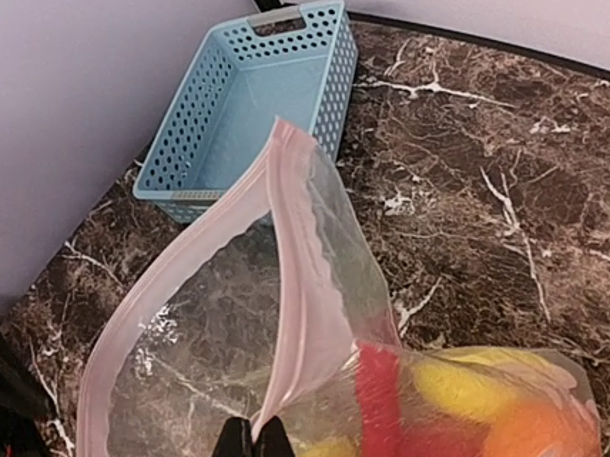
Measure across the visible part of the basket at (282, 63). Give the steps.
Real span ≈ 27.9 cm
Opposite edges: (151, 147), (356, 55)
Span in the image = √((356 − 151)² + (147 − 55)²) = 225 px
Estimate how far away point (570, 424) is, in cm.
21.1
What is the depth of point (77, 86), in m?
0.672
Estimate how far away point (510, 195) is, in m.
0.419
